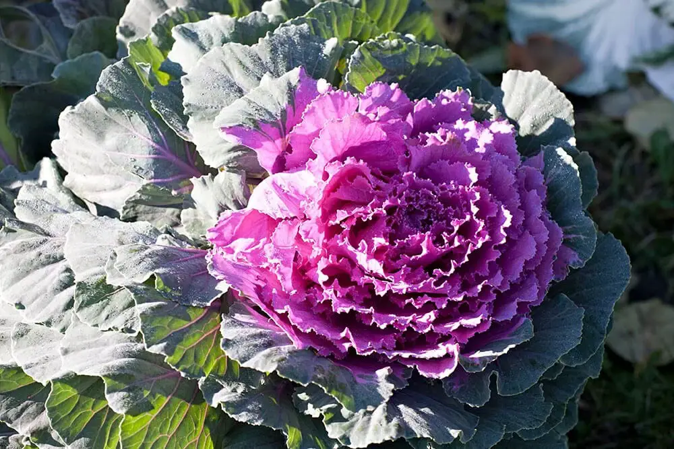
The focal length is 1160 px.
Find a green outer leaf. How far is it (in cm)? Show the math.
Location: (302, 363)
Edges: (221, 329), (388, 398)
Size in pixels = √((388 - 221)² + (398 - 329)²) = 181 px
Real size ≈ 8.5 cm
Distance from the camera = focal length · real size / size in pixels = 1160 · 8.5 / 181 = 54.5 cm
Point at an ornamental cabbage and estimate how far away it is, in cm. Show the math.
Location: (390, 226)
Edges: (226, 213), (576, 256)
Size in pixels = √((576 - 226)² + (256 - 213)²) = 353 px
Real size ≈ 17.1 cm
Distance from the camera = focal length · real size / size in pixels = 1160 · 17.1 / 353 = 56.2 cm
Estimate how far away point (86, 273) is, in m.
0.566
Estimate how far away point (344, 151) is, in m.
0.563
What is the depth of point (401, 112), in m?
0.599
